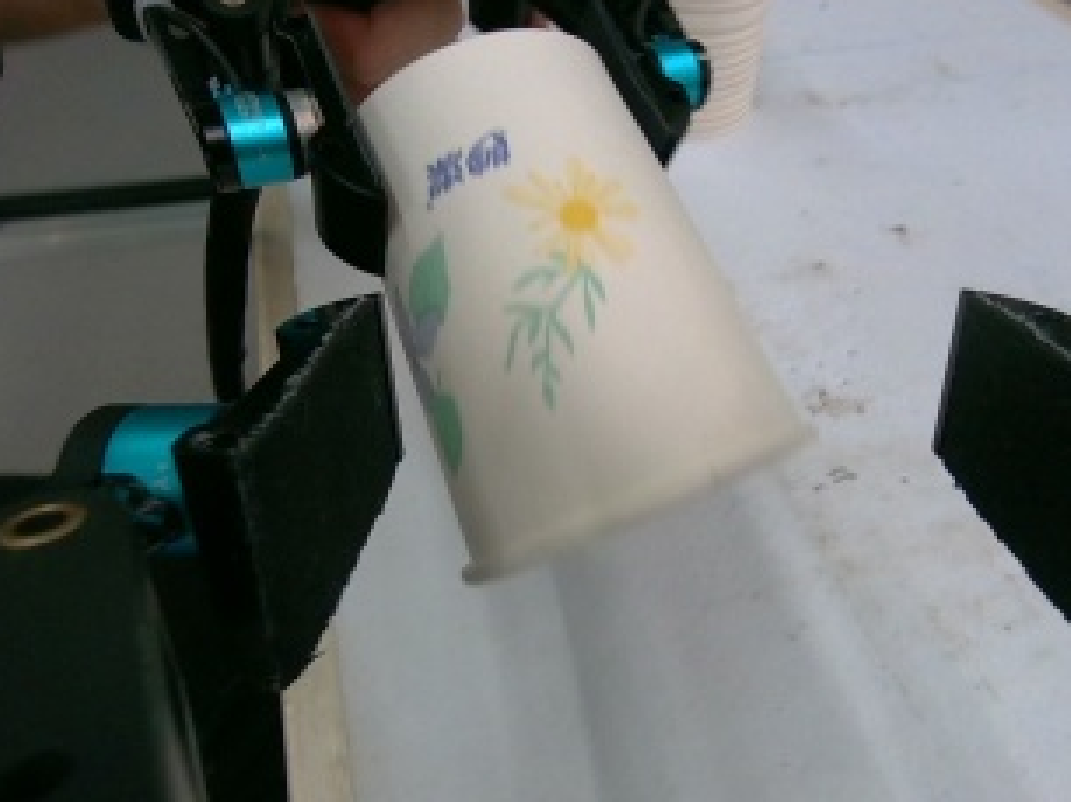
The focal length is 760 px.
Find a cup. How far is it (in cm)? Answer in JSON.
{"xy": [568, 313], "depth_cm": 11.1}
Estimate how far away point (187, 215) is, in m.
1.361
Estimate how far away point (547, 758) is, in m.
0.189
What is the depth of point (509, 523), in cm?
11.0
